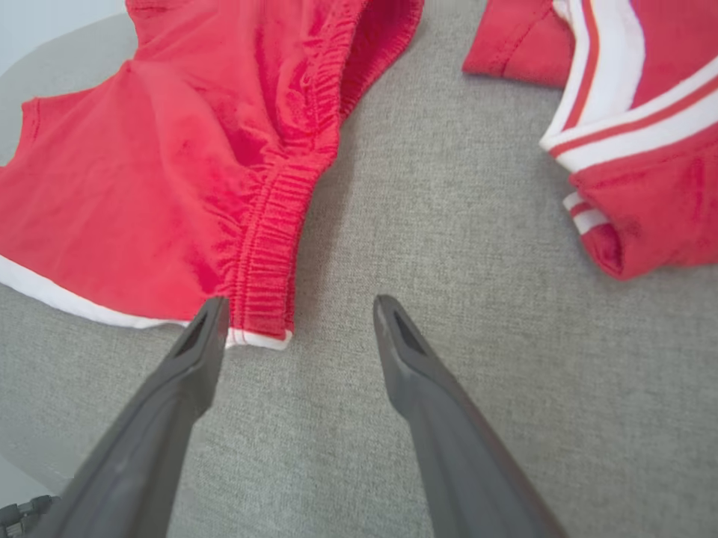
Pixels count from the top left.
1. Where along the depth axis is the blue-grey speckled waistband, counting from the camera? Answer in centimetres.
Blue-grey speckled waistband not visible
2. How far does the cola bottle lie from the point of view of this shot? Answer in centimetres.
Not in the image
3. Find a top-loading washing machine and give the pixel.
Top-loading washing machine not found
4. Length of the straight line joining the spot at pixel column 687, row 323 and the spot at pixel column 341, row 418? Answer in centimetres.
10.5
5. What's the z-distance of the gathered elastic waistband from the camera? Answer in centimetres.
13.9
